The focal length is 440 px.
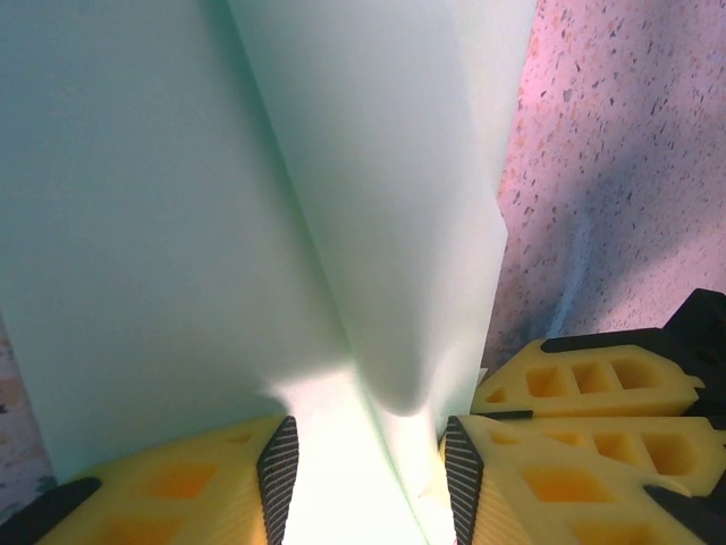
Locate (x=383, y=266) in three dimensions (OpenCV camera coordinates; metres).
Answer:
(0.004, -0.001, 0.086)

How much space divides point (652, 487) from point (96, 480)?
0.255 feet

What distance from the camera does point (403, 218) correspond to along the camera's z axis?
84 millimetres

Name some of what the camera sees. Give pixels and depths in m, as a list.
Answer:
- paper (228, 170): 0.066 m

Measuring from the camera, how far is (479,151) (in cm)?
9.8

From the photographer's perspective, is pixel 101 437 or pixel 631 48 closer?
pixel 101 437

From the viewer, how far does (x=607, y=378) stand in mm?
120

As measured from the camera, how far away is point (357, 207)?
0.078m

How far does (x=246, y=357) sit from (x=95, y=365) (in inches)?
0.96

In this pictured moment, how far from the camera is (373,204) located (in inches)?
3.14

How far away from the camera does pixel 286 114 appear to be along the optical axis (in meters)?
0.067

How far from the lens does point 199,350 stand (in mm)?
73

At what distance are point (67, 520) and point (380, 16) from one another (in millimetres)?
82

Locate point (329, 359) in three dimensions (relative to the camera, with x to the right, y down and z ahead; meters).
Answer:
(-0.007, 0.019, 0.094)

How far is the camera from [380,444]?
117 mm

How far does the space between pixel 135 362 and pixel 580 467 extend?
0.070 m

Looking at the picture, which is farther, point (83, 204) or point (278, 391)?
point (278, 391)

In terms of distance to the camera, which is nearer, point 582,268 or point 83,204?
point 83,204
